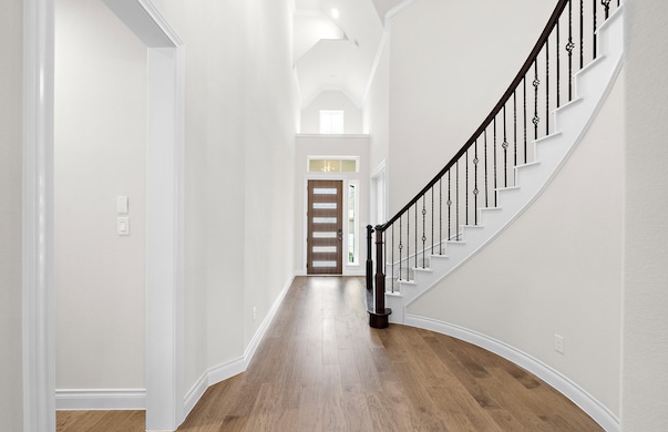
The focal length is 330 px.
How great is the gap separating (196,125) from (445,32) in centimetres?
389

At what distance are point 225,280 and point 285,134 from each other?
3.61 metres

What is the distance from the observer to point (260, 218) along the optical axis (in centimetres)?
340

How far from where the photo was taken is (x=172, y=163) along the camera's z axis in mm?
1818

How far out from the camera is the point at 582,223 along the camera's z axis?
204cm

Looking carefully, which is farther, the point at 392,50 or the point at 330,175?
the point at 330,175

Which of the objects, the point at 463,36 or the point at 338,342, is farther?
the point at 463,36

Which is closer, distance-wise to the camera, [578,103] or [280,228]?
[578,103]

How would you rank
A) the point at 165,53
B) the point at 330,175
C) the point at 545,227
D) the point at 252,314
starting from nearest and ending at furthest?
the point at 165,53 → the point at 545,227 → the point at 252,314 → the point at 330,175

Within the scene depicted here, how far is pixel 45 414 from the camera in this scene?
0.97m

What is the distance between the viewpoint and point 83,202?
6.60ft

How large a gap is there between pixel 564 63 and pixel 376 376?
12.3 feet

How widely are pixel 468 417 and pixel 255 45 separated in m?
3.38

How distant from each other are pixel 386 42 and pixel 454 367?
4.61 m

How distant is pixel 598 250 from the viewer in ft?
6.28

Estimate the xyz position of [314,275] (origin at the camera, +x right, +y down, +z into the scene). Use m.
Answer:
(-0.42, 1.26, 7.05)

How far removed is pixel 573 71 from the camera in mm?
3557

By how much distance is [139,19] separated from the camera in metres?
1.59

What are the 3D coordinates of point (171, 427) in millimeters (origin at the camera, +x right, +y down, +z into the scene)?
(-888, 1152, 1802)

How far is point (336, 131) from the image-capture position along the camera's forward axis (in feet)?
27.2

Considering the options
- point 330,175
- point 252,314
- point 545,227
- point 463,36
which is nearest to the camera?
point 545,227

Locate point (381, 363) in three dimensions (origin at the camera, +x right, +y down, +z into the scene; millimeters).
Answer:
(383, 1188, 2660)

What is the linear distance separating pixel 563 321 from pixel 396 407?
4.01ft
